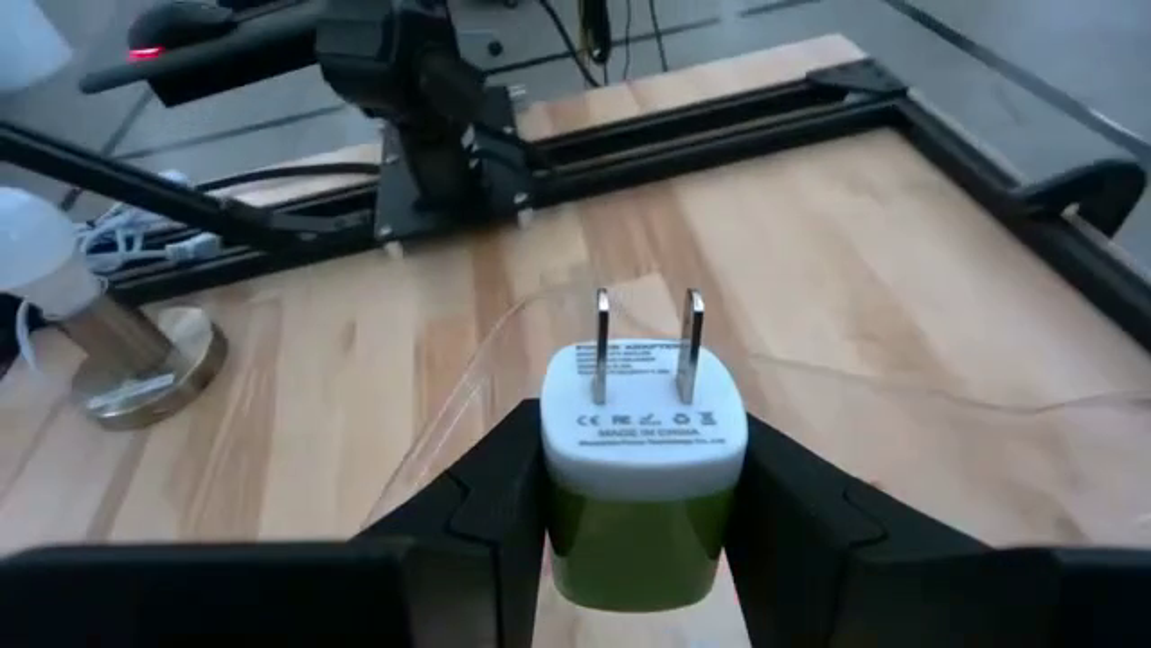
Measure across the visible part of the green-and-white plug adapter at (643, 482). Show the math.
Physical size ≈ 4.5 cm
Edge pixels: (643, 339), (643, 612)
Size in pixels = 612 - 339 = 273 px
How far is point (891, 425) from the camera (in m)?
0.305
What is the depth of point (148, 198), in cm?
41.2
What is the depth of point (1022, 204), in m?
0.366
